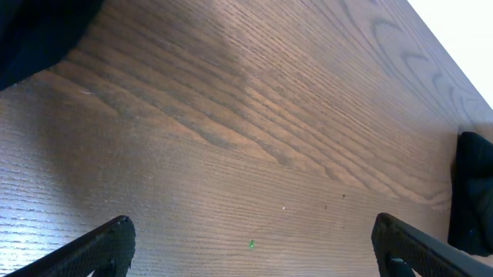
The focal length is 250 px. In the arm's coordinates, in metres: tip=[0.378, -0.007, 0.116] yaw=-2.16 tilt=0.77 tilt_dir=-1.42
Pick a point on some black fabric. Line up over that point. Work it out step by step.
Black fabric: pixel (43, 24)
Spot straight below the gripper: (153, 184)
Offset right in the picture: about -0.071 m
Offset up in the picture: about 0.101 m
Picture right, in the arm's axes = (cos(yaw), sin(yaw)) = (cos(-2.16), sin(-2.16)) = (-0.556, -0.831)
Picture up, in the arm's axes = (-sin(yaw), cos(yaw)) = (0.831, -0.556)
Move = offset right * picture right + offset up * picture up = -0.071 * (-0.556, -0.831) + 0.101 * (0.831, -0.556) = (0.123, 0.003) m
New position = tip + move = (0.378, -0.007) + (0.123, 0.003) = (0.501, -0.004) m
Distance to move = sqrt(0.123^2 + 0.003^2) = 0.123 m
Lined up before the move (within 0.02 m)? 0.123 >= 0.02, so no
